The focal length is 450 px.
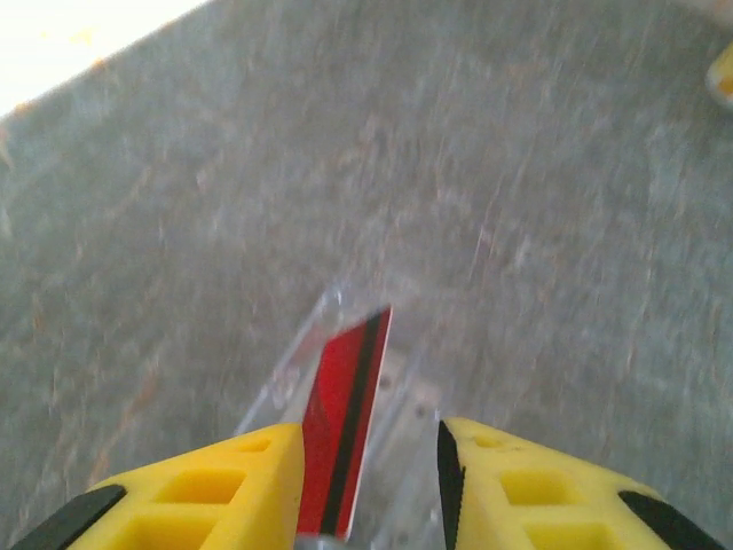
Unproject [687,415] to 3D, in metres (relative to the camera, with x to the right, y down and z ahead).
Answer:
(0.208, 0.089, 0.284)

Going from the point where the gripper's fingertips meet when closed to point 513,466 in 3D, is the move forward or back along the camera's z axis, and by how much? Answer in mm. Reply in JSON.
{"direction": "back", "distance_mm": 24}

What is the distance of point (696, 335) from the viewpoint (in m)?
0.306

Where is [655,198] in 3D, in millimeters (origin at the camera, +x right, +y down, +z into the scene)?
(232, -61, 351)

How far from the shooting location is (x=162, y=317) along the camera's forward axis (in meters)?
0.294

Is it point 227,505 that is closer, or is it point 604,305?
point 227,505

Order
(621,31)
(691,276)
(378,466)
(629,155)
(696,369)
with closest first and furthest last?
(378,466)
(696,369)
(691,276)
(629,155)
(621,31)

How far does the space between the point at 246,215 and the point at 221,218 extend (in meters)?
0.018

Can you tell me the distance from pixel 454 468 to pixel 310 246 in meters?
0.256

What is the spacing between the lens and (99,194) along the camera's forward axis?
331 mm

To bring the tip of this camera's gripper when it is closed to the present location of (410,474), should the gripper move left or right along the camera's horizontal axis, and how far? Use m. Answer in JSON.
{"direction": "right", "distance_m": 0.028}

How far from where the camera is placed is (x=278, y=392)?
278 millimetres

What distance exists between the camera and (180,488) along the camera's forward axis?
7.2 cm

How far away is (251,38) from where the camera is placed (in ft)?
1.327

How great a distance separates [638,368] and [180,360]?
0.297 m

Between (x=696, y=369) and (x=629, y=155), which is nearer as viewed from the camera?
(x=696, y=369)

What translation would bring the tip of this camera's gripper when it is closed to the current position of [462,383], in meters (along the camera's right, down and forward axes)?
(0.063, 0.033, 0.192)

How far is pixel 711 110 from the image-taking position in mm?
393

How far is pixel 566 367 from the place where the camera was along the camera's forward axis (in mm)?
293

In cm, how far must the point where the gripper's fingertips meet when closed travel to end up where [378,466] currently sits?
18.7

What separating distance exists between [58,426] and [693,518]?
0.376m

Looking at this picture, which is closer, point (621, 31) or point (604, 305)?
point (604, 305)

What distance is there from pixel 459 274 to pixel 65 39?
36.2 cm

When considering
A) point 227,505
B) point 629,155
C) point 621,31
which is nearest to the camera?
point 227,505

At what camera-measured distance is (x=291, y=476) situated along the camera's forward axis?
87mm

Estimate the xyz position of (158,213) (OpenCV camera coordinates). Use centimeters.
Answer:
(-14.7, -4.5, 32.6)

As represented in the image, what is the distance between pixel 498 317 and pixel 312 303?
12.7 cm
